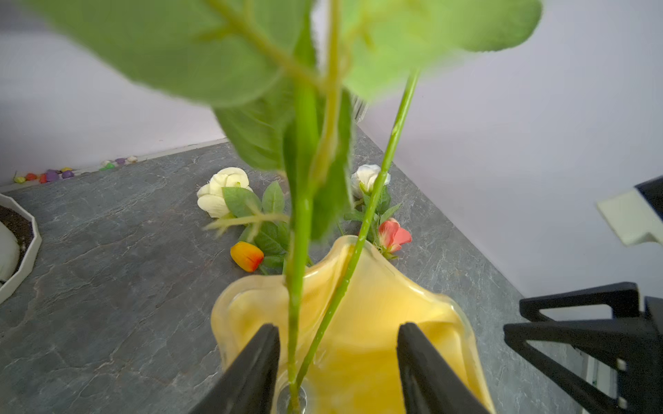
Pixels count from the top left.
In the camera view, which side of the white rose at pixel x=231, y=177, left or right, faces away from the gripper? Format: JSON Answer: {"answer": "left"}
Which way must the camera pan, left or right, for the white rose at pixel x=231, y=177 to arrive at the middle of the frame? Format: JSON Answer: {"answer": "left"}
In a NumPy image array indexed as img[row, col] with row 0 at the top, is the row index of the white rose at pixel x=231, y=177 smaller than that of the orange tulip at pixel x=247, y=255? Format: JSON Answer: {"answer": "yes"}
